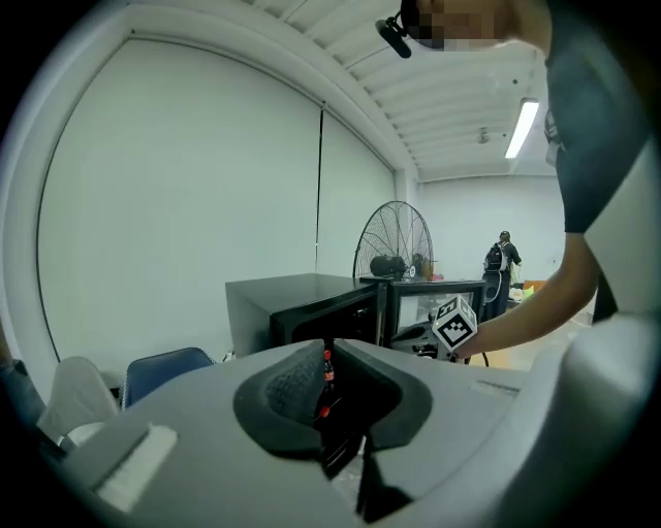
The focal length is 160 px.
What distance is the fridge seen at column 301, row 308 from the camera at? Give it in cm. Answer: 25.4 centimeters
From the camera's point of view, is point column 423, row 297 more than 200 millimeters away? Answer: yes
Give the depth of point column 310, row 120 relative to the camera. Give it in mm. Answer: 1049 millimeters
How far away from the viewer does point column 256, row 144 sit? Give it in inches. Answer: 30.3 inches
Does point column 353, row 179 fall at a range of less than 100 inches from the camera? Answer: yes
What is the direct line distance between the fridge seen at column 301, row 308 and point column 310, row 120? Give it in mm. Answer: 1527 millimeters
